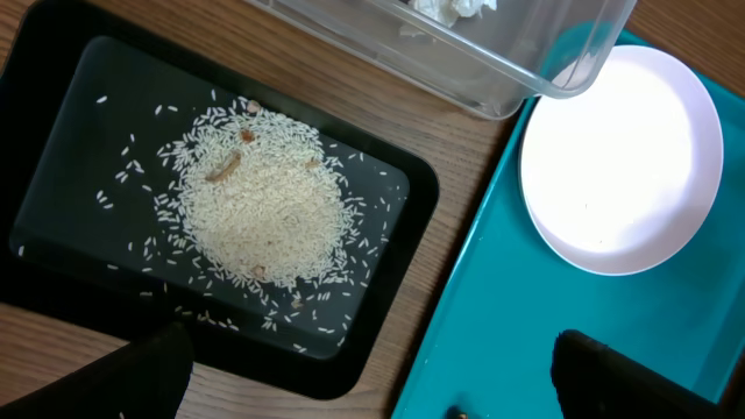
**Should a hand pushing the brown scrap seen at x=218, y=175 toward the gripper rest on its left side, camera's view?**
yes

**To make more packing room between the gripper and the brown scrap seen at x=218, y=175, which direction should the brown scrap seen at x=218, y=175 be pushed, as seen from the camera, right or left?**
left

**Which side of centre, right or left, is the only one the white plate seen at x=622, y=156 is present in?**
right

